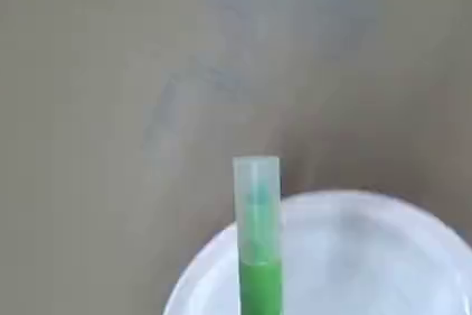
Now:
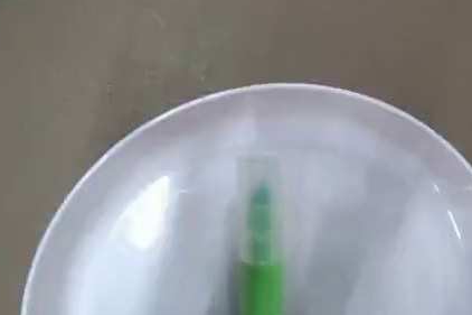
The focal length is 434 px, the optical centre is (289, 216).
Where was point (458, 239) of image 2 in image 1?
[462, 308]
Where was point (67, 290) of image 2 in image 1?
[187, 314]
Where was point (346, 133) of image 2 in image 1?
[388, 228]
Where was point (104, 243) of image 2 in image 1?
[214, 285]
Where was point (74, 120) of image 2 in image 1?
[203, 200]
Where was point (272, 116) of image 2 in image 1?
[338, 212]
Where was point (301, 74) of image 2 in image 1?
[361, 181]
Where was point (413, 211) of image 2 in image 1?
[431, 285]
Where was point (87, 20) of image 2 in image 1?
[219, 136]
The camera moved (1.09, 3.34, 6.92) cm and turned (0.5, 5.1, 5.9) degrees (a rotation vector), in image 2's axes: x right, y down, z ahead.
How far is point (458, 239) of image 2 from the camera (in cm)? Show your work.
In image 1: (462, 308)
Lens distortion: small
Corrected for the turn = (462, 308) rotated by (-0.5, -5.1, -5.9) degrees = (427, 293)
Shift in y = 293 - 239 = 54 px
Pixels from centre = 293 - 216 = 77 px
Depth = (focal length · move down - pixels from centre · move ahead) / shift = (434 · 3.34 - 77 · 6.92) / 54 = (1449.56 - 532.84) / 54 = 916.72 / 54 = 17.0 cm
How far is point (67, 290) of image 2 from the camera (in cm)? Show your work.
In image 1: (187, 314)
Lens distortion: small
Corrected for the turn = (187, 314) rotated by (-0.5, -5.1, -5.9) degrees = (156, 333)
Shift in x = 156 - 67 = 89 px
Pixels from centre = 156 - 289 = -133 px
Depth = (focal length · move right - pixels from centre · move ahead) / shift = (434 · 1.09 - (-133) · 6.92) / 89 = (473.06 - (-920.36)) / 89 = 1393.42 / 89 = 15.7 cm
